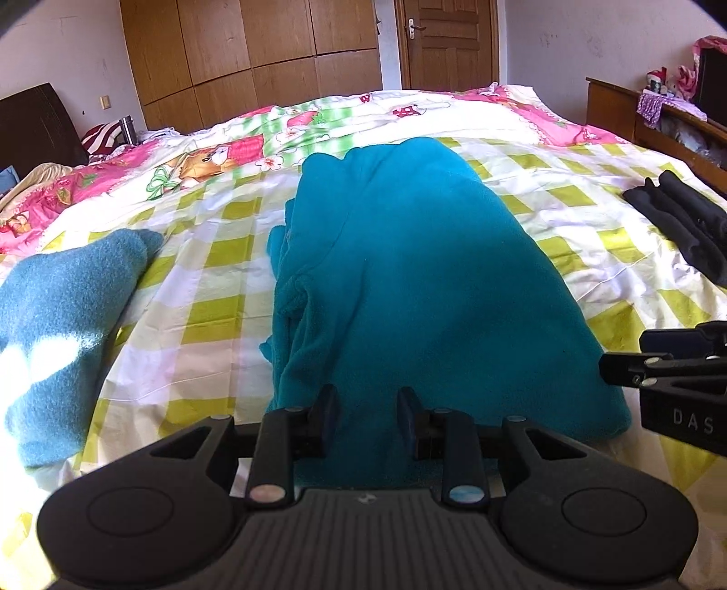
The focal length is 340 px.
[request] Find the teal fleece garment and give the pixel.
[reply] (409,272)
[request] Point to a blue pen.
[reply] blue pen not visible
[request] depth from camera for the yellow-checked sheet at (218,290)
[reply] 31.1 centimetres
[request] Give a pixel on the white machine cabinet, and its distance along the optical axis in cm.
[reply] not in frame
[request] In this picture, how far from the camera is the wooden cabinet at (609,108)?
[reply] 101.5 centimetres
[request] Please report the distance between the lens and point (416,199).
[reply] 27.6 centimetres
